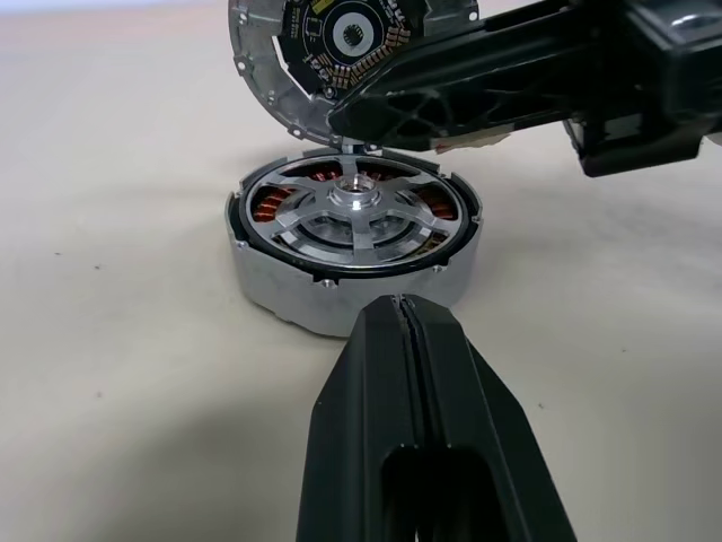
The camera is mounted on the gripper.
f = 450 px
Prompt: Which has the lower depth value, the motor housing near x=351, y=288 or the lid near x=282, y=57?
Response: the motor housing

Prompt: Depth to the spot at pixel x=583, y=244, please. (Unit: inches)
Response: Roughly 7.7 in.

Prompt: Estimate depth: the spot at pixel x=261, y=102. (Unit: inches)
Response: 7.1 in or so.

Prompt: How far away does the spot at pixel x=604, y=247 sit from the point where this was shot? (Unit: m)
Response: 0.194 m or so.

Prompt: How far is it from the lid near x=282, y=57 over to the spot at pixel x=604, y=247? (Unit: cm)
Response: That's roughly 15.7 cm.

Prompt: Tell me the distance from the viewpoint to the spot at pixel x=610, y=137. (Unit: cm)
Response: Looks like 11.7 cm.

